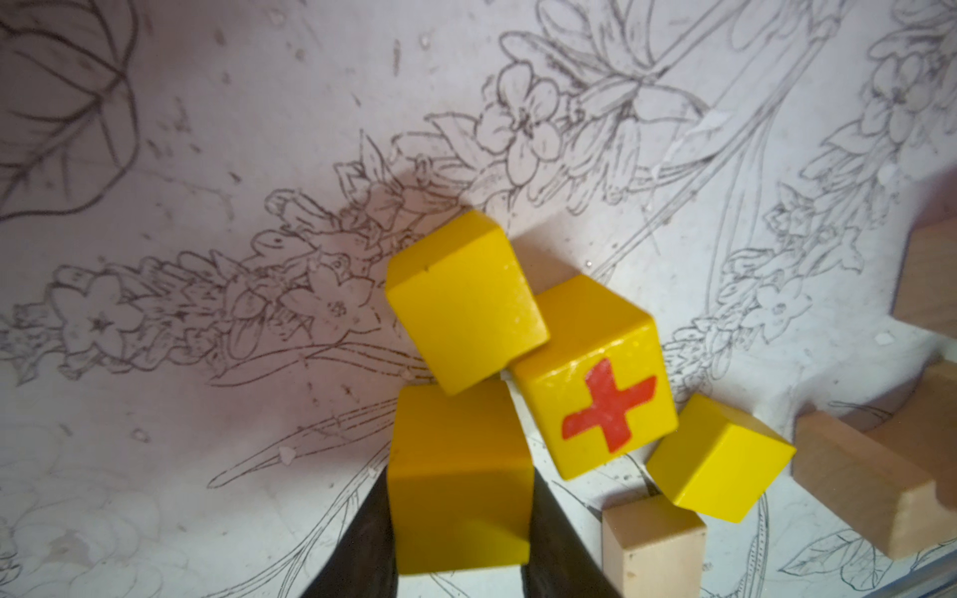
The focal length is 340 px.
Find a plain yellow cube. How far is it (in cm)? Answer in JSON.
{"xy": [458, 518], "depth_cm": 7.3}
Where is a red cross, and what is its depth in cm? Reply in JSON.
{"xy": [595, 383], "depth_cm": 6.8}
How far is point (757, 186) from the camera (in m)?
0.091
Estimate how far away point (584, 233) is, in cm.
8.8
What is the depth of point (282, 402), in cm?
9.2
